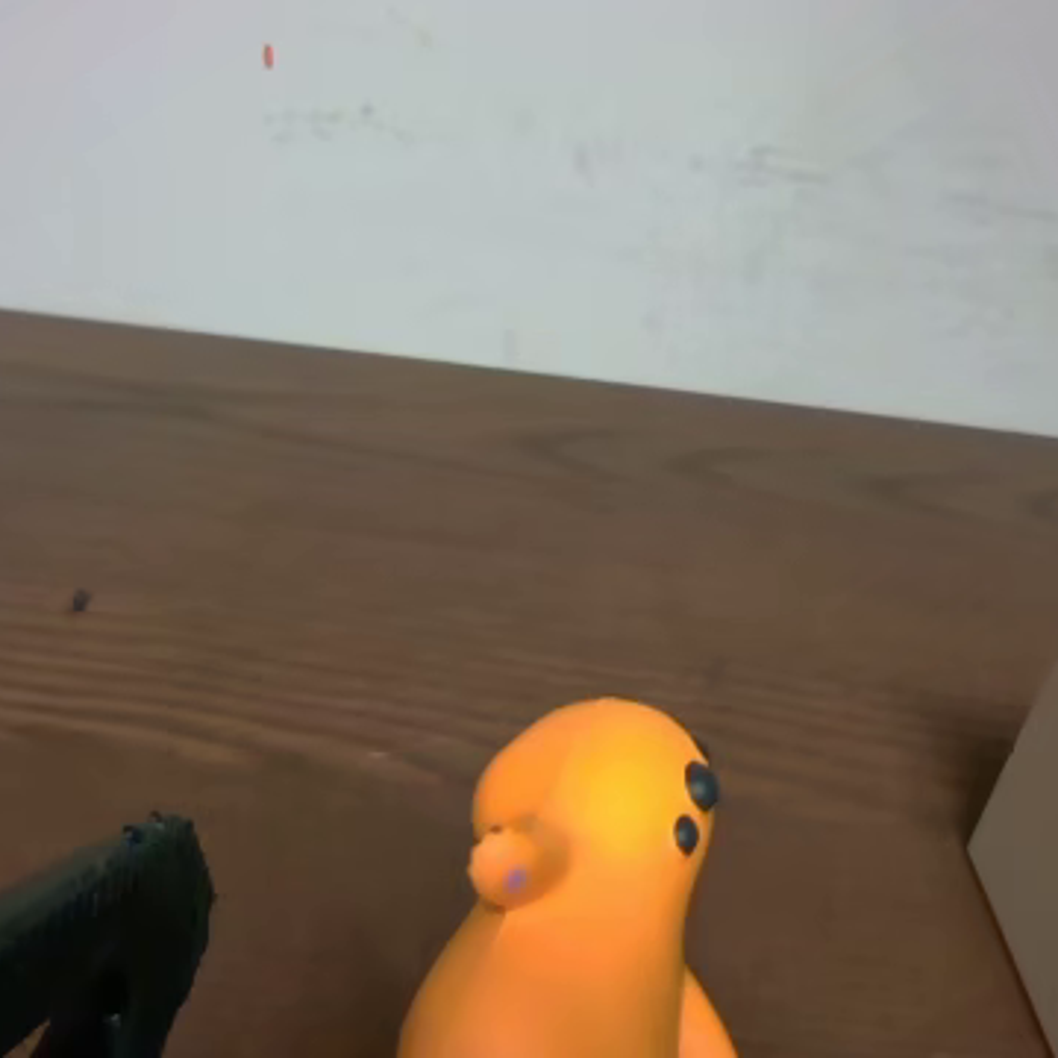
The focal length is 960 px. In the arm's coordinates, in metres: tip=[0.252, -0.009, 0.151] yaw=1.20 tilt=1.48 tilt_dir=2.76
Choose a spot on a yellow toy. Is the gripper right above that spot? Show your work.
Yellow toy: pixel (562, 983)
Spot straight below the gripper: below the image
Offset right in the image ≈ -0.002 m
Offset up in the image ≈ 0.052 m
Image right, in the arm's axes = (cos(yaw), sin(yaw)) = (cos(1.20), sin(1.20)) = (0.362, 0.932)
Image up, in the arm's axes = (-sin(yaw), cos(yaw)) = (-0.932, 0.362)
Move = offset right · image right + offset up · image up = -0.002 · (0.362, 0.932) + 0.052 · (-0.932, 0.362) = (-0.049, 0.017) m
Target = tip + move = (0.252, -0.009) + (-0.049, 0.017) = (0.203, 0.008) m
Length of the move = √((-0.049)² + 0.017²) = 0.052 m
Lined up (within 0.02 m)? 0.052 ≥ 0.02, so no
